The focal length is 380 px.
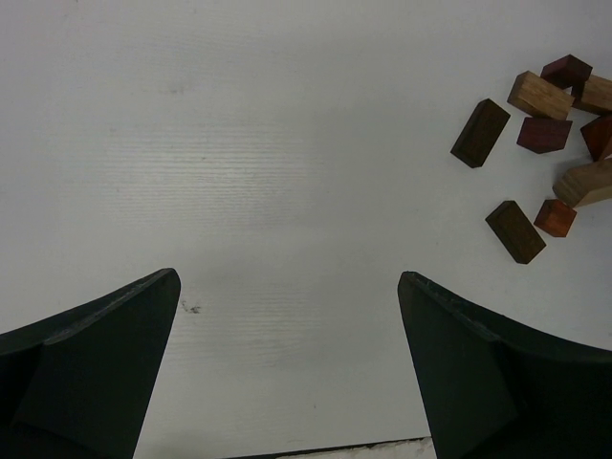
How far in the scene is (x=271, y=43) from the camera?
0.323 meters

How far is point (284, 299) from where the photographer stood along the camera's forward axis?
0.336 meters

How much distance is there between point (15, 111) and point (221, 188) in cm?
16.9

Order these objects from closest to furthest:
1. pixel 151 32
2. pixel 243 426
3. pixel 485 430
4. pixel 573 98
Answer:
pixel 485 430 < pixel 151 32 < pixel 243 426 < pixel 573 98

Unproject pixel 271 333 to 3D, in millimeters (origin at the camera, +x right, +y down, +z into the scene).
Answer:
(-28, 88, 335)

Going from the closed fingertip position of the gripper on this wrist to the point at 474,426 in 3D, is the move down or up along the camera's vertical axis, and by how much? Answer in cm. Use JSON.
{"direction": "down", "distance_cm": 2.7}

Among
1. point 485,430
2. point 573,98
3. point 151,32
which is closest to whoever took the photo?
point 485,430

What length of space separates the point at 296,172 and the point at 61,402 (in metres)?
0.274

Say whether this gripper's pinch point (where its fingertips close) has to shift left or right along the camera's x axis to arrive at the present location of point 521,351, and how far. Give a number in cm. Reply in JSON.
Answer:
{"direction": "right", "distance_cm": 4.7}

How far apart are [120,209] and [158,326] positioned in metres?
0.210

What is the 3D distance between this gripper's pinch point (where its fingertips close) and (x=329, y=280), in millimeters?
197

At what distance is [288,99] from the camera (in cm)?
32.8

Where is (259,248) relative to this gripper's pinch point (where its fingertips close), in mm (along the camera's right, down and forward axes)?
(-32, -6, 180)

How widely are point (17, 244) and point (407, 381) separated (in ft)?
1.190

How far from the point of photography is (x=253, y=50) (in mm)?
321

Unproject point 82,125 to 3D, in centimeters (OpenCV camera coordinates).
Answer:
(-17.7, -8.9, 29.9)

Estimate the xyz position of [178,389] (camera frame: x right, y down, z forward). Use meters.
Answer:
(-0.108, 0.134, 0.323)

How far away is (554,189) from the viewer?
1.242 ft

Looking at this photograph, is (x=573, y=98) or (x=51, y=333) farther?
(x=573, y=98)

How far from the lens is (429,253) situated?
36.0 centimetres

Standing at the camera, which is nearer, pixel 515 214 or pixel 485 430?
pixel 485 430

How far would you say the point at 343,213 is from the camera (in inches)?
13.47

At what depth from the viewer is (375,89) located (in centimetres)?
34.2

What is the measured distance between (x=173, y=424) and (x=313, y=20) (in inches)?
14.80

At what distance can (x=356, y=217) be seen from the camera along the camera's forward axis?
13.57 inches

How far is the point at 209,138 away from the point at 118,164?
78 millimetres

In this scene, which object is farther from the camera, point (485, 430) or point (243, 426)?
point (243, 426)
